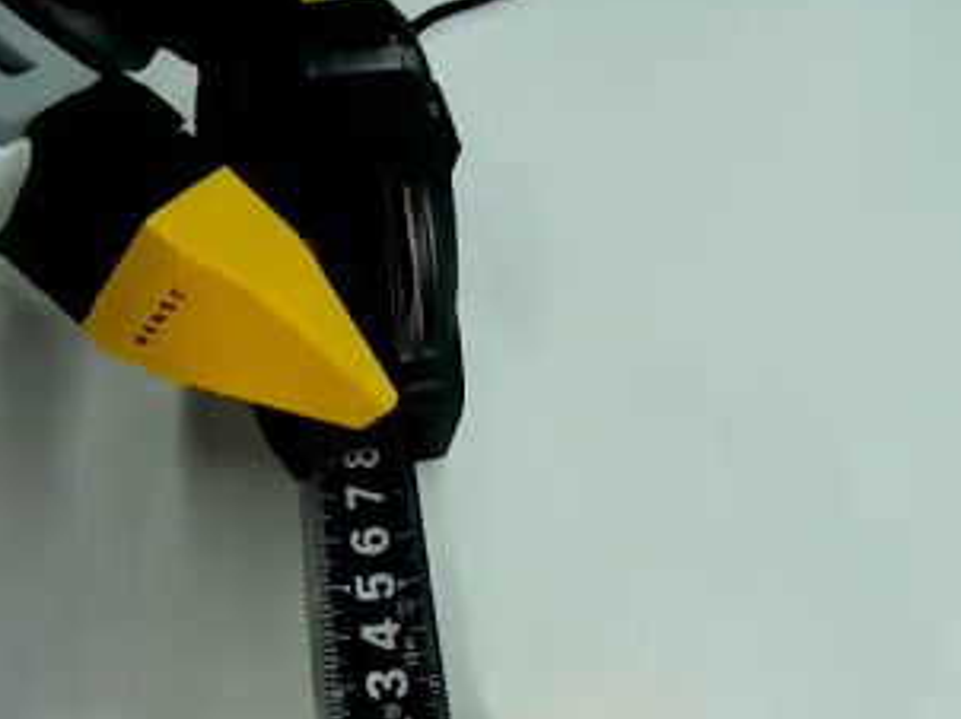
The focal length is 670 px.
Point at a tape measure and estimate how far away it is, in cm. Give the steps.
Location: (383, 695)
Endpoints: (314, 648), (436, 630)
Size in pixels = sqrt((436 - 314)^2 + (648 - 630)^2) = 123 px
True size ≈ 2.3 cm
Distance = focal length * true size / size in pixels = 670 * 2.3 / 123 = 12.5 cm
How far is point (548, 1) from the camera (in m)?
0.263
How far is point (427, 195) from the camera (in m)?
0.110
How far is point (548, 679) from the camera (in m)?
0.133
